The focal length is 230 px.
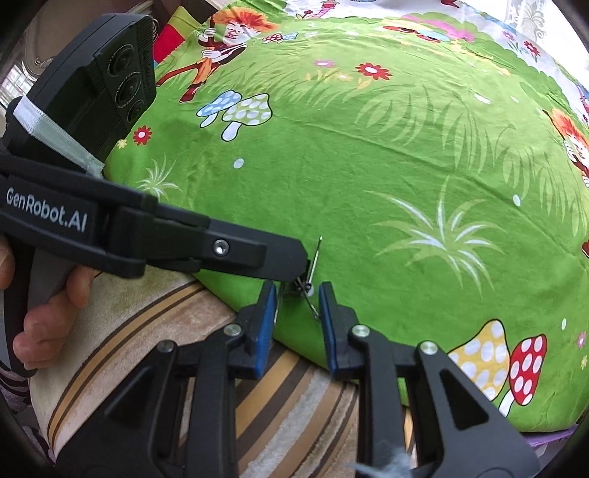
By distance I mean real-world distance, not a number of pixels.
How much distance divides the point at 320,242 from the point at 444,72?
0.248 metres

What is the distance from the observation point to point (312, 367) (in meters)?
0.119

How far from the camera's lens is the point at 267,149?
175mm

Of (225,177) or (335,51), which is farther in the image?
(335,51)

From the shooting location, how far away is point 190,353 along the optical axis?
2.67 inches

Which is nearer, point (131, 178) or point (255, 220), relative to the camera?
point (255, 220)

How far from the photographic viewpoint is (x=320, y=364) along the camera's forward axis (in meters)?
0.117

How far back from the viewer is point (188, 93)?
25.2 centimetres

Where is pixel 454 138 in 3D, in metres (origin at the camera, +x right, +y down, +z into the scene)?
(0.129, -0.074, 0.143)

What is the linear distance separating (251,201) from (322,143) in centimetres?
7.0

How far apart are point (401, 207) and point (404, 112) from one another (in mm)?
94

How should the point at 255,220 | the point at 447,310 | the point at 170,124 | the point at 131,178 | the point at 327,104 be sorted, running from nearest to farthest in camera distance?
the point at 447,310 → the point at 255,220 → the point at 327,104 → the point at 131,178 → the point at 170,124

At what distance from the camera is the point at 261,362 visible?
6.8 centimetres

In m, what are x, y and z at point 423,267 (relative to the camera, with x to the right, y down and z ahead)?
(0.076, 0.023, 0.121)

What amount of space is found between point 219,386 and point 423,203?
5.82 inches

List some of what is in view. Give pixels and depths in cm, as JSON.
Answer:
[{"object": "clip", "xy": [300, 289], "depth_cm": 13.2}, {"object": "green cushion", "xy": [368, 165], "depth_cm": 15.2}]

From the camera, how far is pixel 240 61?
256mm

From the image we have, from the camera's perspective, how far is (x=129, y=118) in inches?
4.00
